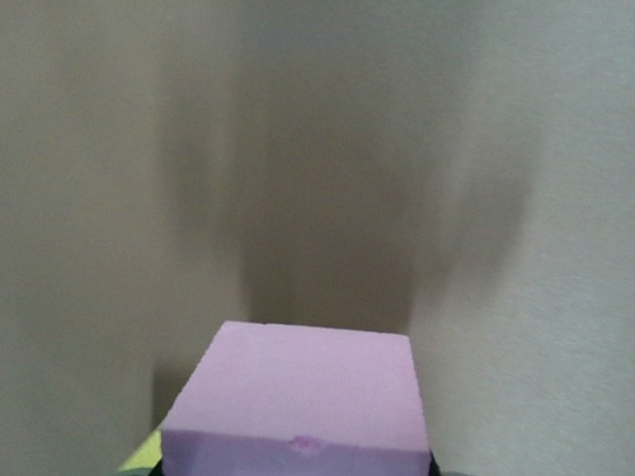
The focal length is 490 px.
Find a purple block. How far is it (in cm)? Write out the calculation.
Position in the image: (295, 432)
Endpoints: (163, 447), (428, 447)
Apparent span = 428 − 163 = 265 px
True span ≈ 6.0 cm
Distance = focal length × true span ÷ apparent span = 490 × 6.0 ÷ 265 = 11.1 cm
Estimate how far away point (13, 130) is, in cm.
22.7
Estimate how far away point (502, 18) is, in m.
0.166
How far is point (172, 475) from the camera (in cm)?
11.3
